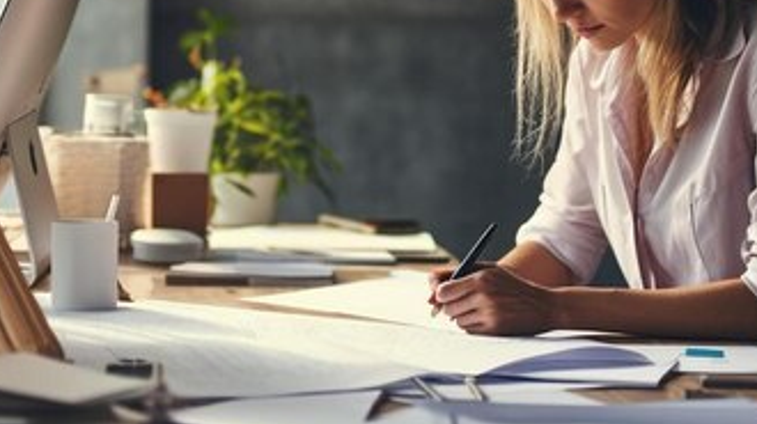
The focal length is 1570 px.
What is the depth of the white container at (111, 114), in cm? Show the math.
Edge pixels: (82, 115), (140, 115)
Real span ≈ 9.3 cm
Span in the image = 140 - 82 = 58 px
Distance from the camera = focal length · real span / span in the image = 1570 · 9.3 / 58 = 251.7 cm
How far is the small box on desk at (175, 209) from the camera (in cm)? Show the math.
Edge pixels: (200, 173), (200, 237)
Real span ≈ 10.1 cm
Span in the image = 237 - 173 = 64 px
Distance from the camera = focal length · real span / span in the image = 1570 · 10.1 / 64 = 247.8 cm
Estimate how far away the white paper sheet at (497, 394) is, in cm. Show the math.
Edge pixels: (394, 391), (581, 393)
Real span ≈ 16.0 cm
Span in the image = √((581 - 394)² + (393 - 391)²) = 187 px
Distance from the camera = focal length · real span / span in the image = 1570 · 16.0 / 187 = 134.3 cm
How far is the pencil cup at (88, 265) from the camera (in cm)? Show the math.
Edge pixels: (85, 218), (85, 312)
Real span ≈ 10.5 cm
Span in the image = 312 - 218 = 94 px
Distance from the camera = focal length · real span / span in the image = 1570 · 10.5 / 94 = 175.4 cm
